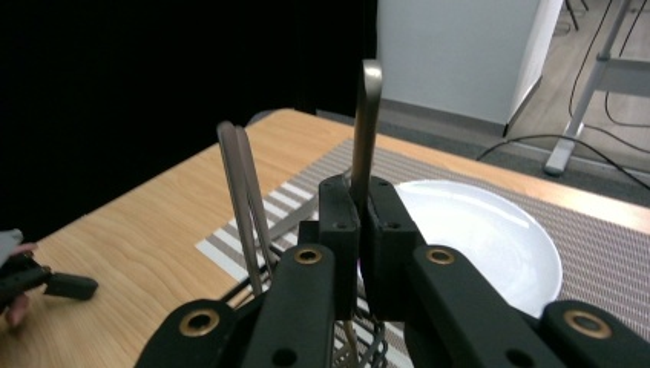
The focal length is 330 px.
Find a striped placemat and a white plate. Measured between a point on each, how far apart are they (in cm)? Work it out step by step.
Striped placemat: pixel (603, 249), depth ≈ 33.4 cm
White plate: pixel (468, 220), depth ≈ 37.5 cm
Offset across the image ≈ 12.2 cm
Depth offset = 37.5 - 33.4 = 4.1 cm
Total distance = √(offset across the image² + depth offset²) = √(12.2² + 4.1²) = 12.9 cm
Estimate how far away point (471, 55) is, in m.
1.584
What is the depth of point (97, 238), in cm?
40.9
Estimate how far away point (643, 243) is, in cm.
33.6
